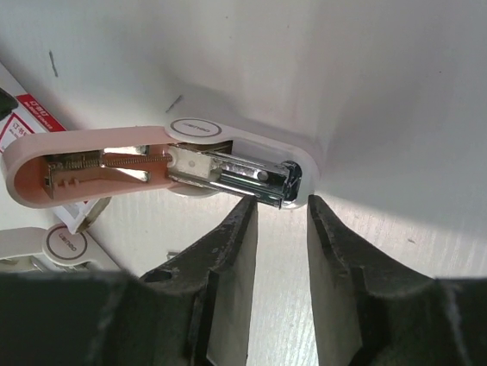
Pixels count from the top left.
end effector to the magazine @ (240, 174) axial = 0.8 centimetres
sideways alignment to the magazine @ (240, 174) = 1.6 centimetres left
